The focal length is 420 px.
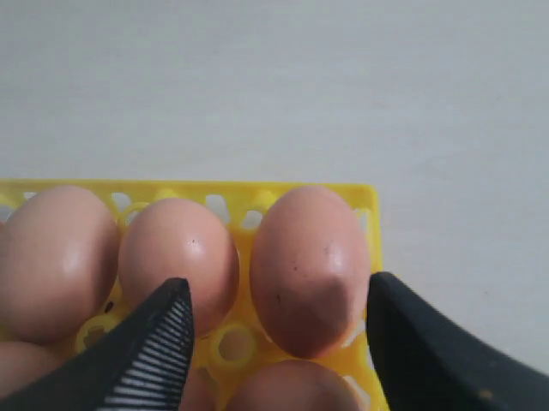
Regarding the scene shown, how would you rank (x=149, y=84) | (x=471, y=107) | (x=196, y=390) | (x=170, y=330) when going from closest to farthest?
1. (x=170, y=330)
2. (x=196, y=390)
3. (x=471, y=107)
4. (x=149, y=84)

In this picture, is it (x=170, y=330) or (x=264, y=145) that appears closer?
(x=170, y=330)

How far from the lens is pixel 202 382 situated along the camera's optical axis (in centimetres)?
12.9

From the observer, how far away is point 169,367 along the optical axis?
89mm

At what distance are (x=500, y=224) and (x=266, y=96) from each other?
153mm

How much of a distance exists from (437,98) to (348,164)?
0.239 ft

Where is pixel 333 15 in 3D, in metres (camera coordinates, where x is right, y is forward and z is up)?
(0.044, 0.312, 0.127)

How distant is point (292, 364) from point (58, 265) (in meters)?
0.081

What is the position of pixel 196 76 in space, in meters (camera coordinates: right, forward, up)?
(-0.053, 0.292, 0.077)

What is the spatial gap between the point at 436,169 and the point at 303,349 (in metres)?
0.138

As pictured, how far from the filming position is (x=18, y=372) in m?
0.120

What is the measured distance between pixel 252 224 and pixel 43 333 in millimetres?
81

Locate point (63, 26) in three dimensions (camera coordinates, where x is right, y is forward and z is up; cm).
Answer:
(-16.9, 34.5, 13.1)

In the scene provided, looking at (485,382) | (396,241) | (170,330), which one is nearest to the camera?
(485,382)

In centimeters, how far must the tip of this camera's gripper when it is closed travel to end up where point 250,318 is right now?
2.7

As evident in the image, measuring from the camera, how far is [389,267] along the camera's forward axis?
0.199m

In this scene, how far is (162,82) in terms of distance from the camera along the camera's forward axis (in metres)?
0.292

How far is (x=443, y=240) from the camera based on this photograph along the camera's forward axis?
20.4 centimetres

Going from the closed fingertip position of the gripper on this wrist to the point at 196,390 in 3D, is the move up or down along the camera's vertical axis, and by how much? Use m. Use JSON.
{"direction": "down", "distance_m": 0.025}

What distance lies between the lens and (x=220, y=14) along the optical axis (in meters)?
0.329

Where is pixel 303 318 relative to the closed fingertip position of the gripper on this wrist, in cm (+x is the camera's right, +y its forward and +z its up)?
(0.7, 0.5, -0.5)

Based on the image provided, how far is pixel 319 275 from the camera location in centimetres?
12.5

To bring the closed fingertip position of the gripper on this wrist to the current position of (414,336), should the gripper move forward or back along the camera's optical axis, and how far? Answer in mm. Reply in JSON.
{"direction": "back", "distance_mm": 37}

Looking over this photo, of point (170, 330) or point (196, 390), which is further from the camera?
point (196, 390)

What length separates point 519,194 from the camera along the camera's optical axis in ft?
0.697

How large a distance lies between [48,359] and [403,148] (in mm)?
192
